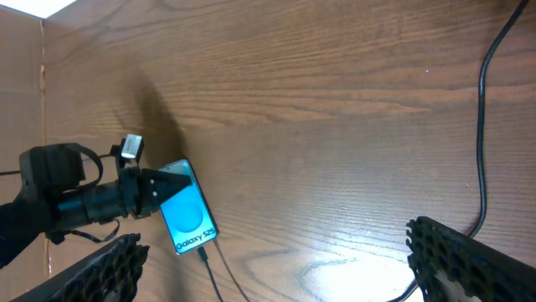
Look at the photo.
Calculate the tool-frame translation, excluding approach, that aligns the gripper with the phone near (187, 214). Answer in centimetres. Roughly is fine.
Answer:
It's 13 centimetres to the left and 21 centimetres down.
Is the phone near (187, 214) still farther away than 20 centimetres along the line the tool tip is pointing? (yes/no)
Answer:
Yes.
